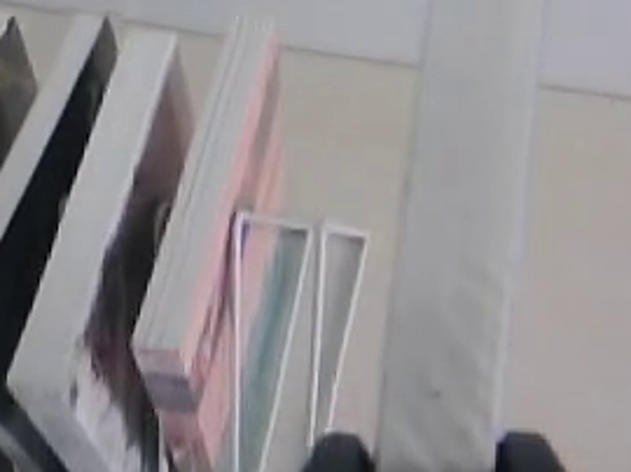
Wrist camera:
<question>Which is closer: the surface at 54,17, the surface at 438,211?</question>
<answer>The surface at 438,211.</answer>
<question>Between the surface at 501,466 and the surface at 103,468, which is at greater depth?</question>
<answer>The surface at 103,468.</answer>
<question>Give me the range from the camera to the surface at 527,377.</question>
<answer>About 588 mm.</answer>
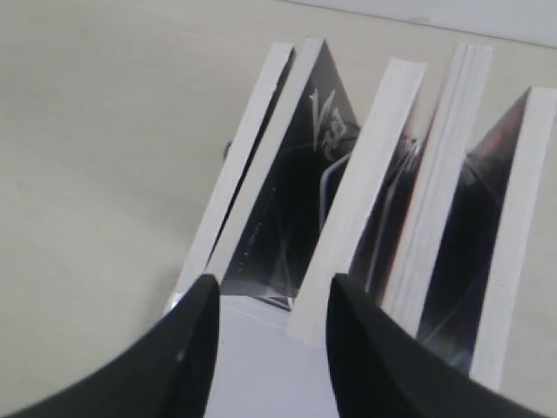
<question>Which is closer: the surface at 230,330, the surface at 376,234?</question>
<answer>The surface at 376,234.</answer>
<question>Between the surface at 293,382 and the surface at 501,127, which is at greater depth?</question>
<answer>The surface at 293,382.</answer>
<question>Give me the range from the camera to the surface at 224,50.</question>
<answer>About 486 mm.</answer>
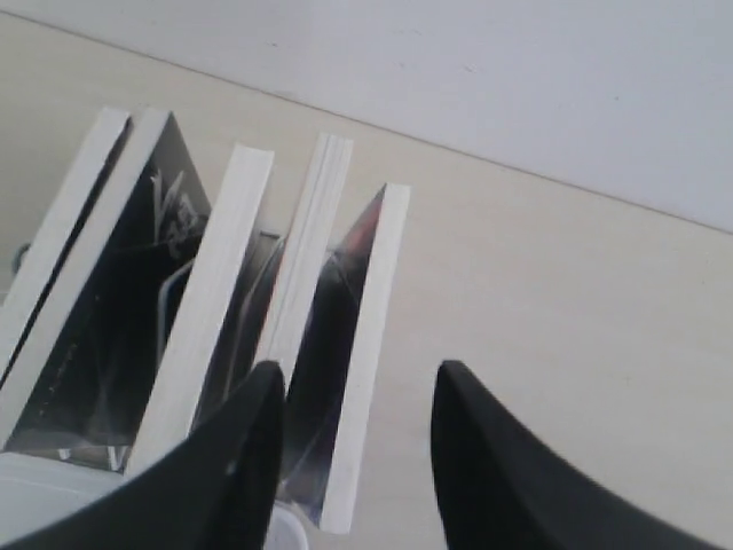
<question>Which is closer: the surface at 550,76, the surface at 691,312?</question>
<answer>The surface at 550,76.</answer>
<question>Give me the range from the camera to the surface at 170,238.</question>
<answer>About 295 mm.</answer>
